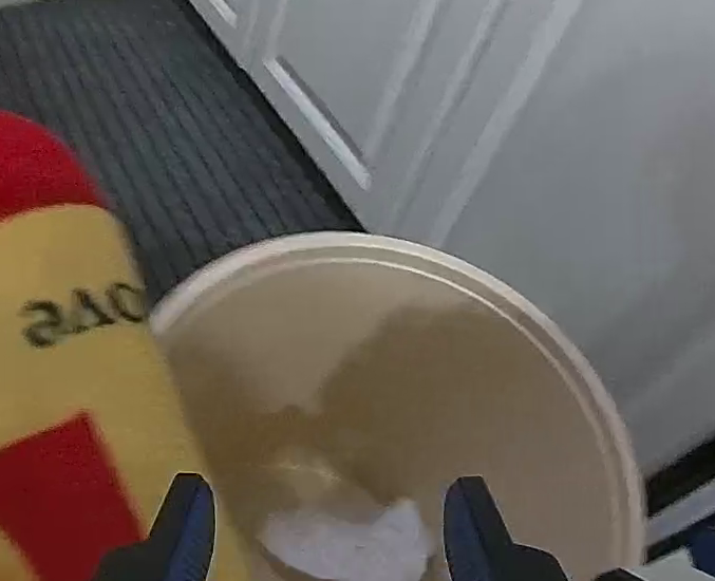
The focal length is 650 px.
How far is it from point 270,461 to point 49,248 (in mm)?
306

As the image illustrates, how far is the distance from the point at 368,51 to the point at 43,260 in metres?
0.694

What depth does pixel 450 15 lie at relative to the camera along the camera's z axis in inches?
26.88

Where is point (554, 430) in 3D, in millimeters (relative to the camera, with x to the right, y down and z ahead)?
(117, 81, 366)

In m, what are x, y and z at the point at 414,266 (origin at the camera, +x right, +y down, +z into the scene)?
(0.032, -0.014, 0.369)

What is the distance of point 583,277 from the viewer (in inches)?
25.11

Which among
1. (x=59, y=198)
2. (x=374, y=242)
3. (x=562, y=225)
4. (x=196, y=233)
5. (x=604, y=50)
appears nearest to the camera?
(x=59, y=198)

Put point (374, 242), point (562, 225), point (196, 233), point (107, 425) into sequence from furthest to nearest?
point (196, 233) > point (562, 225) > point (374, 242) > point (107, 425)

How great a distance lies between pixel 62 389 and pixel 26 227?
7.0 cm

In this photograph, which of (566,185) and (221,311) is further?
(566,185)

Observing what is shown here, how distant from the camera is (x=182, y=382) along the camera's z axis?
323 mm

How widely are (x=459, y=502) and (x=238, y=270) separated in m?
0.230

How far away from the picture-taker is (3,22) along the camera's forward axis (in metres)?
1.116

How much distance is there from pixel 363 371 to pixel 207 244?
55.4 cm

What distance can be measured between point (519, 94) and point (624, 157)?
0.139 meters

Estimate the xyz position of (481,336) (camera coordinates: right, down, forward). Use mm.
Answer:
(73, 27, 382)

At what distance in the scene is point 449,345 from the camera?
1.294 ft

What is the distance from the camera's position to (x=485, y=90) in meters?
0.678

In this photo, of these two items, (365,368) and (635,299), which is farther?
(635,299)

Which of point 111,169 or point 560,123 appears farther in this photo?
point 111,169

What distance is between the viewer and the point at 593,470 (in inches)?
13.21

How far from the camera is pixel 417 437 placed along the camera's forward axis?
45.4 centimetres

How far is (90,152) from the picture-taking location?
966mm
